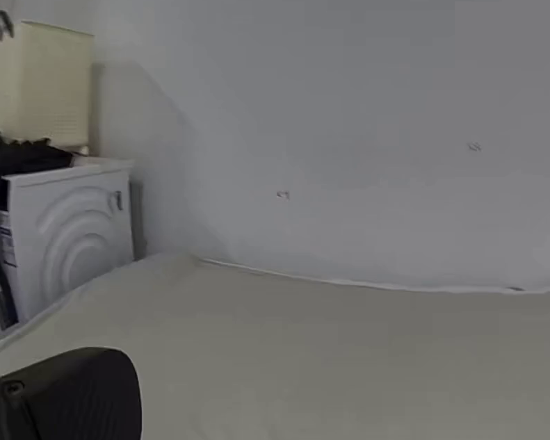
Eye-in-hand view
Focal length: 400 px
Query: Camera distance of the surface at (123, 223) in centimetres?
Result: 141.8 cm
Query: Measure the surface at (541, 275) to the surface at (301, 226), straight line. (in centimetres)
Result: 85.1 cm
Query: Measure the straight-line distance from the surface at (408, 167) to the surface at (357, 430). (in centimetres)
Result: 87.1 cm
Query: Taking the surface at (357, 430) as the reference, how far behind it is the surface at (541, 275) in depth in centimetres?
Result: 54.2 cm
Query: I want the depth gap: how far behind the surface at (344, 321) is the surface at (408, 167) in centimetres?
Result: 26.6 cm
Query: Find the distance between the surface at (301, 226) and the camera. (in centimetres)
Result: 139.4 cm
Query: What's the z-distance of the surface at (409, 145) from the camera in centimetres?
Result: 118.4 cm
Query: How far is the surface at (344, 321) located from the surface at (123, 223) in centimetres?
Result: 89.8 cm
